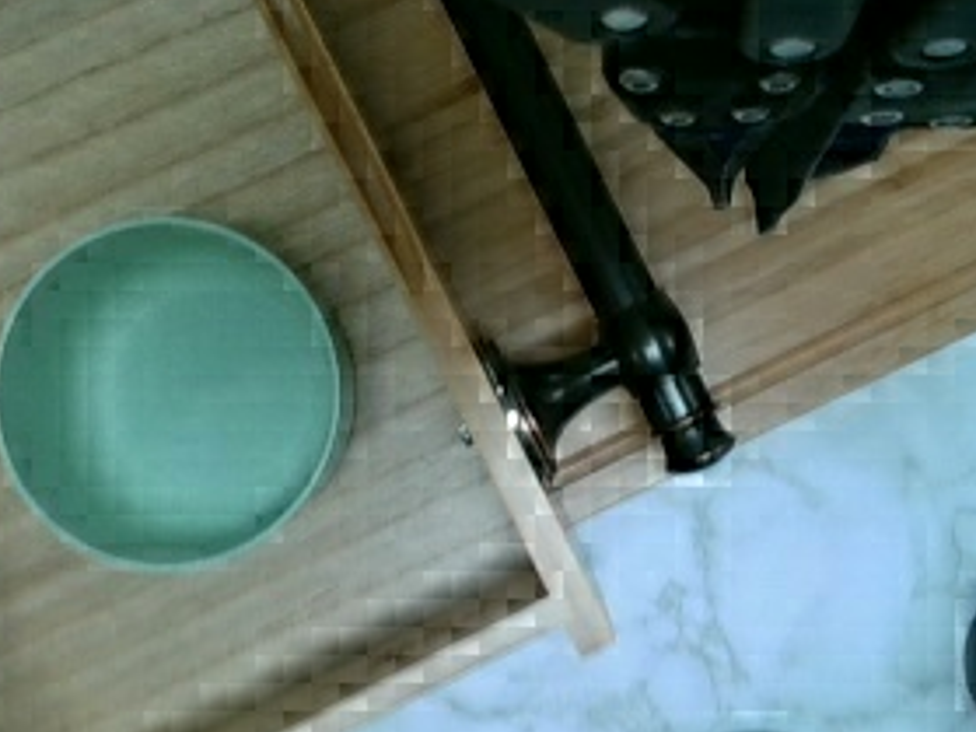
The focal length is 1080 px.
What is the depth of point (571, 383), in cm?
33.9
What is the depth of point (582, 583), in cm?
31.4
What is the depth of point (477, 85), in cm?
41.2
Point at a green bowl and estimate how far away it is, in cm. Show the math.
Location: (173, 366)
Endpoints: (36, 510), (295, 280)
Apparent size = √((295 − 36)² + (510 − 280)²) = 346 px
Physical size ≈ 11.8 cm
Depth = focal length × physical size / apparent size = 1080 × 11.8 / 346 = 36.8 cm
